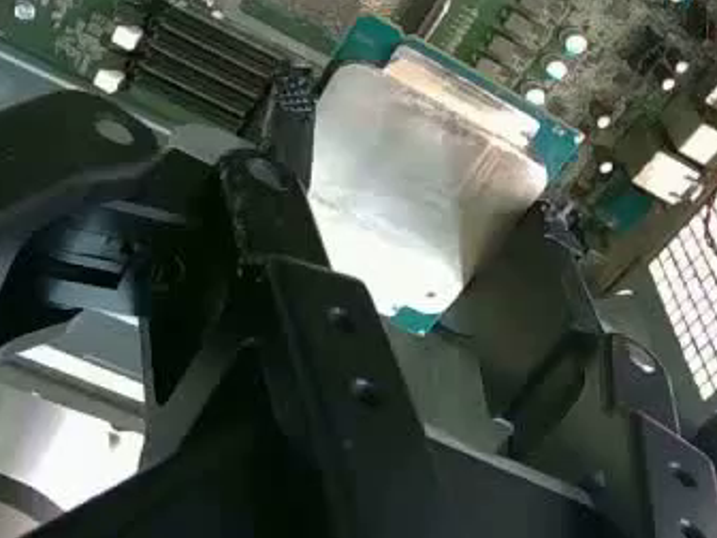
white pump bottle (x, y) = white pump bottle not found
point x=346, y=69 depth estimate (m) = 0.142
